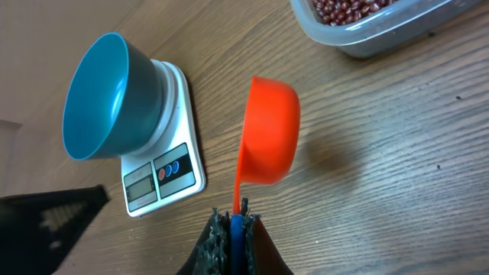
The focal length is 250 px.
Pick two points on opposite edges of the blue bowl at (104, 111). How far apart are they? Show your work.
True size ≈ 13.6 cm
Edge pixels: (100, 157), (129, 43)
Size in pixels = sqrt((129 - 100)^2 + (157 - 43)^2) = 118 px
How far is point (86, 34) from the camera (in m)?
0.570
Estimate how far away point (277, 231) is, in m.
0.242
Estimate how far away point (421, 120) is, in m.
0.194
